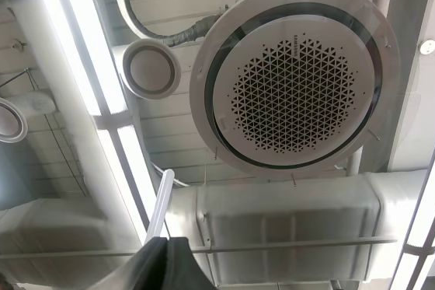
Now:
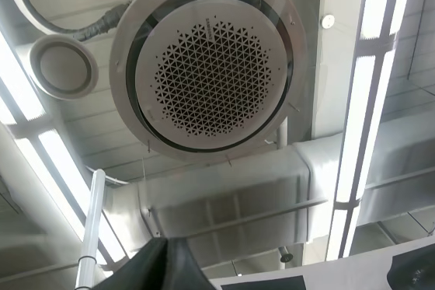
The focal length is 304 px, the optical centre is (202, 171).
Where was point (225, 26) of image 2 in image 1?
[313, 44]
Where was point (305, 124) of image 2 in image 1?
[383, 154]
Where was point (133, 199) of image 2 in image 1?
[190, 202]
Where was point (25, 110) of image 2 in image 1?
[110, 104]
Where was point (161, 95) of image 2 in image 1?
[236, 105]
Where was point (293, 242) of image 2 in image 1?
[348, 278]
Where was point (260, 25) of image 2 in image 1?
[351, 45]
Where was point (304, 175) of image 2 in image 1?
[373, 208]
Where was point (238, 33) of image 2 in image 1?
[326, 52]
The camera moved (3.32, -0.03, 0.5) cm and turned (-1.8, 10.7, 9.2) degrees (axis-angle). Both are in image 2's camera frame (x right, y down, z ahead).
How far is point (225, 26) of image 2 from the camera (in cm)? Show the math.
In image 1: (313, 44)
Lens distortion: small
With the camera's turn undone = (313, 44) rotated by (1.8, -10.7, -9.2) degrees = (232, 27)
Disparity in x = 232 - 225 = 7 px, too small to triangulate
Depth by eye ≈ 136.9 cm
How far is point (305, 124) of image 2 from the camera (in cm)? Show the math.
In image 1: (383, 154)
Lens distortion: small
With the camera's turn undone = (383, 154) rotated by (1.8, -10.7, -9.2) degrees = (309, 124)
Disparity in x = 309 - 305 = 4 px, too small to triangulate
Depth by eye ≈ 239.5 cm
